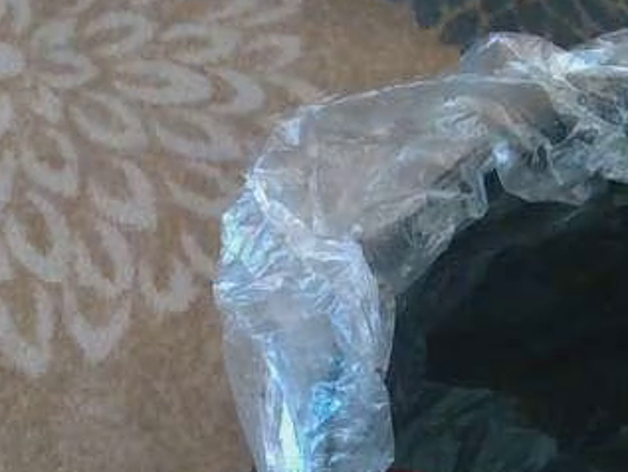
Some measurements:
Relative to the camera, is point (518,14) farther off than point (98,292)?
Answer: yes
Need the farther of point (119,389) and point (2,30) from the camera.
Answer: point (2,30)
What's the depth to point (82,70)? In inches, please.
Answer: ~21.1 inches
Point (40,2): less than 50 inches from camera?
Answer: yes
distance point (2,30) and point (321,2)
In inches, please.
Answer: ~9.6 inches
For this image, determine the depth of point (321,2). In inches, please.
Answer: ~24.8 inches
